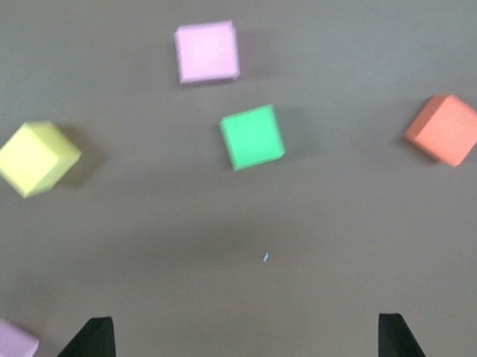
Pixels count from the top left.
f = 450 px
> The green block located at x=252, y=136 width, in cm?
6.6 cm
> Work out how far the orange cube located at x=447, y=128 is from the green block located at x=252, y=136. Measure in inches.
9.0 in
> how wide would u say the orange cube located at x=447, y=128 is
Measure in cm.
7.9 cm
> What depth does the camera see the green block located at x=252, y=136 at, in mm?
529 mm
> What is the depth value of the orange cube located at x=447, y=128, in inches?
20.4 in
